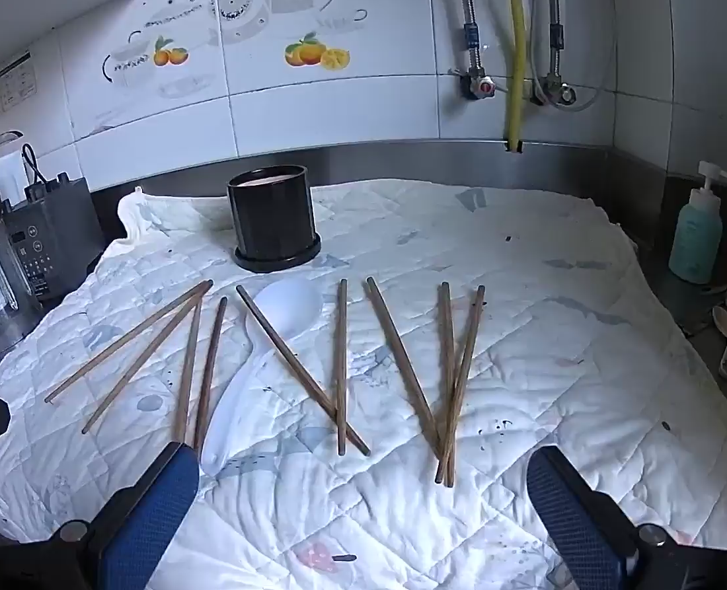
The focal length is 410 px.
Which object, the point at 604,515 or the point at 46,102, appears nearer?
the point at 604,515

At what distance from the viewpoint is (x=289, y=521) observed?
213 millimetres

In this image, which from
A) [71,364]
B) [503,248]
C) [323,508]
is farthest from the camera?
[503,248]

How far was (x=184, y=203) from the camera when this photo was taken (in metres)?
0.64

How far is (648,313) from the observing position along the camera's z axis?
13.87 inches

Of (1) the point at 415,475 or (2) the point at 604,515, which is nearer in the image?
(2) the point at 604,515

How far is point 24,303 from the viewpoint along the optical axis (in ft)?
1.44

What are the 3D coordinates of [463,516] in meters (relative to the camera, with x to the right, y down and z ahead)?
(0.059, 0.129, 0.207)

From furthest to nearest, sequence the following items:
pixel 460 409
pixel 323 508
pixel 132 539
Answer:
pixel 460 409 > pixel 323 508 > pixel 132 539

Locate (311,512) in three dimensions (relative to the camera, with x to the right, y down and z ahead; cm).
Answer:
(-3.1, 12.9, 21.5)

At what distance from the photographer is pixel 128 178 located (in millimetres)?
645

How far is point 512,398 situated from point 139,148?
0.71 meters

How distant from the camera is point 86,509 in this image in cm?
21.2

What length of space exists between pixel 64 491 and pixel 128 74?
65.5cm

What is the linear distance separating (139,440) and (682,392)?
1.442 feet

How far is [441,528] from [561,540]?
15.1cm

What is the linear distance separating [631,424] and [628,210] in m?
0.48

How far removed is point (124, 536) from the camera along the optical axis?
0.199ft

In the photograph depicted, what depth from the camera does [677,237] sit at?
0.43 metres

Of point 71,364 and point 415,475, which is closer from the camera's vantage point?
point 415,475

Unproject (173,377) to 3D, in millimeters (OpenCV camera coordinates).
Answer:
(-167, 70, 324)

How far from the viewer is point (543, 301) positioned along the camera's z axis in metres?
0.39

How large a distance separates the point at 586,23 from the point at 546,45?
0.11m
